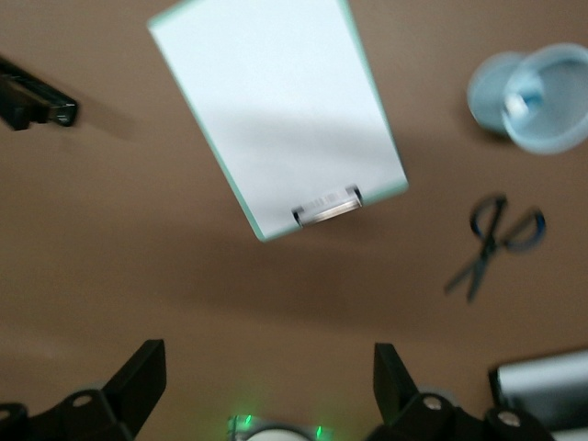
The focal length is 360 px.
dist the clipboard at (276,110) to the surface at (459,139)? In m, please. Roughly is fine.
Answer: 0.23m.
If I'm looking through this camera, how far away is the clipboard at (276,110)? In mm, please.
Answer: 448mm.
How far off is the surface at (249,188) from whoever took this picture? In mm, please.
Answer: 490mm.
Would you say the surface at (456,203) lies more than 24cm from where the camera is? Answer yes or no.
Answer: Yes.
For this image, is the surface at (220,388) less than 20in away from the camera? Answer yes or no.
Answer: No.
